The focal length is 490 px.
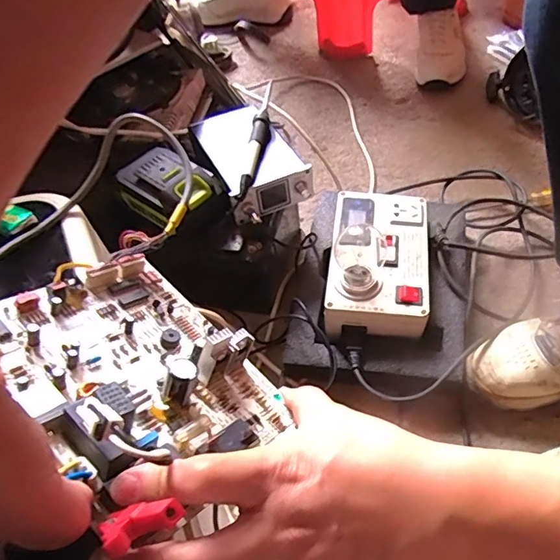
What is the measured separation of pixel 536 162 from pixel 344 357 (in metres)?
0.515

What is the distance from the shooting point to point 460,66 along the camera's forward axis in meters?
0.941

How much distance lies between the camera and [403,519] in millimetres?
215

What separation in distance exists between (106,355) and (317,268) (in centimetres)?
38.3

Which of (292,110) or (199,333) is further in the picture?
(292,110)

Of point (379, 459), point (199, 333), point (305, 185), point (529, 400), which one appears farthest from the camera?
point (305, 185)

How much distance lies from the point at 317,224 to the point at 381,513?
1.649 feet

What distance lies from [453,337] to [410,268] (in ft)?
0.322

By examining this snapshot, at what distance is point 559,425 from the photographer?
1.713 ft

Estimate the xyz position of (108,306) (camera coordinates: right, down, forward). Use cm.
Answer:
(-10.4, 1.8, 32.4)

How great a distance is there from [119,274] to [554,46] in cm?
30.7

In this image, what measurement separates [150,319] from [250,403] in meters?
0.084

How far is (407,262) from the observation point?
588 millimetres

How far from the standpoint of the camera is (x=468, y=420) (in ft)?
1.798

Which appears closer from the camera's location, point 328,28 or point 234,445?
point 234,445

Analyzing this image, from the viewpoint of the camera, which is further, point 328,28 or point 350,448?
point 328,28

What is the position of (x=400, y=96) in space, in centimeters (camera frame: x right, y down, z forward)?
(24.1, -36.0, 97.2)

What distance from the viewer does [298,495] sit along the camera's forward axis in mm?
220

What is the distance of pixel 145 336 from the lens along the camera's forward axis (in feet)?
1.042

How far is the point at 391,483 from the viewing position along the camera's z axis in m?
0.221

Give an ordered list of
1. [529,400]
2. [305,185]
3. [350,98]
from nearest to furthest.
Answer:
[529,400] < [305,185] < [350,98]

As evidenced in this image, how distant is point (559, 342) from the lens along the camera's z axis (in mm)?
499

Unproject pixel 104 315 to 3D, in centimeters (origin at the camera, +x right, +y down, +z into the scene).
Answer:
(-10.5, 2.3, 31.9)
